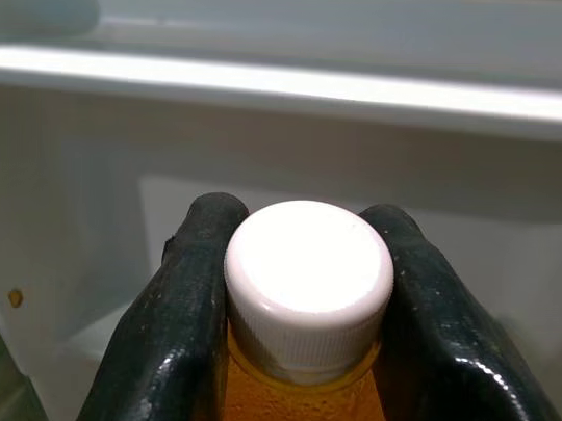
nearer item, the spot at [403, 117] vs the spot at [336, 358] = The spot at [336, 358].
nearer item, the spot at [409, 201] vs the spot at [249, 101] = The spot at [249, 101].
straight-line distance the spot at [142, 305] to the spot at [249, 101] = 0.118 meters.
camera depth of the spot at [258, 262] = 0.067 meters.
